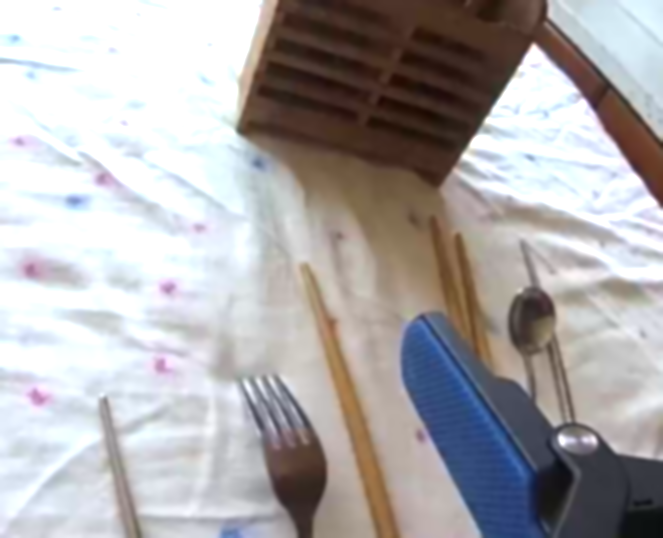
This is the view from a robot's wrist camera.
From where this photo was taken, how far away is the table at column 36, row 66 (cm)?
29.0 cm
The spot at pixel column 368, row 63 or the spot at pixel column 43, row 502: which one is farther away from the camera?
The spot at pixel column 368, row 63
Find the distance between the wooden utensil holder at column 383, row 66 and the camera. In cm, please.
30.6 cm
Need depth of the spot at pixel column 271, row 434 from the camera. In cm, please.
22.2 cm
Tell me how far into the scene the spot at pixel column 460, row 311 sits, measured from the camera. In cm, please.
30.9 cm
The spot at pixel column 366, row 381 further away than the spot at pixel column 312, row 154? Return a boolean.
False
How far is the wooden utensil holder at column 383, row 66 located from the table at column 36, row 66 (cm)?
20.0 cm
